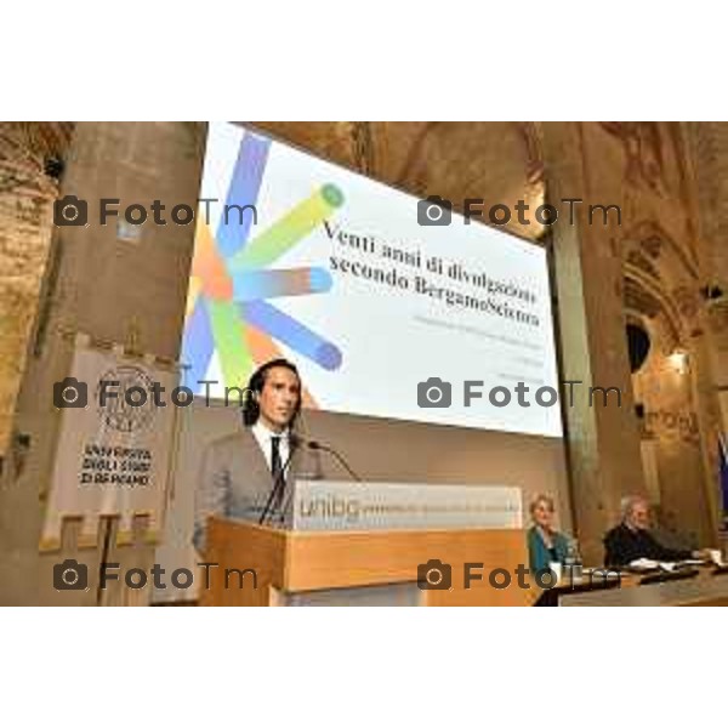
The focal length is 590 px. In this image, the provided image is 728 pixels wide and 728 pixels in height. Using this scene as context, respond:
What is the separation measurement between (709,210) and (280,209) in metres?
7.20

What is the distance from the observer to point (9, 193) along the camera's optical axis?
5.94m

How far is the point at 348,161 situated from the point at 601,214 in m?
3.42

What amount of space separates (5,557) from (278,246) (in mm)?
2200

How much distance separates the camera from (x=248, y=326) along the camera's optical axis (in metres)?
3.46

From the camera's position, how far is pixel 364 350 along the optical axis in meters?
3.97

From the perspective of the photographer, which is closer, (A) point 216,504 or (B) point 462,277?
(A) point 216,504

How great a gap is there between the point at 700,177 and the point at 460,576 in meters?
8.66

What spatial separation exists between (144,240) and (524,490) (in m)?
3.88

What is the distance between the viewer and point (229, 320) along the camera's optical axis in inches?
134

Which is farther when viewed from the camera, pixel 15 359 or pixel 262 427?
pixel 15 359

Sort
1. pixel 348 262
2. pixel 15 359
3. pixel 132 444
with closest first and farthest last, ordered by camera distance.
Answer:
1. pixel 132 444
2. pixel 348 262
3. pixel 15 359

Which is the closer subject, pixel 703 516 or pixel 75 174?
pixel 75 174

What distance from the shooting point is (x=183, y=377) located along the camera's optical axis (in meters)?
3.23

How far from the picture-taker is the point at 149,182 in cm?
368

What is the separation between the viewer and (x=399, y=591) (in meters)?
1.74

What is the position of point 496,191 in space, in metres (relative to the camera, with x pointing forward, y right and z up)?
(6.74, 1.51, 1.96)

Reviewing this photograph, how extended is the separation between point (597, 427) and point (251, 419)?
3.98 metres

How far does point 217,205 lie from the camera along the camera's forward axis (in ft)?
11.5

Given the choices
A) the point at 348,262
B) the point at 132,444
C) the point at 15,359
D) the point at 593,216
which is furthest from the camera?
the point at 593,216

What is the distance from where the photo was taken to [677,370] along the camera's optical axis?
31.7 feet

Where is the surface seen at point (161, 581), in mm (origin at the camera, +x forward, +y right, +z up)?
(3289, -1119, -1207)

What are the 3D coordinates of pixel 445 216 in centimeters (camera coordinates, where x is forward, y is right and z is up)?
(461, 64, 115)
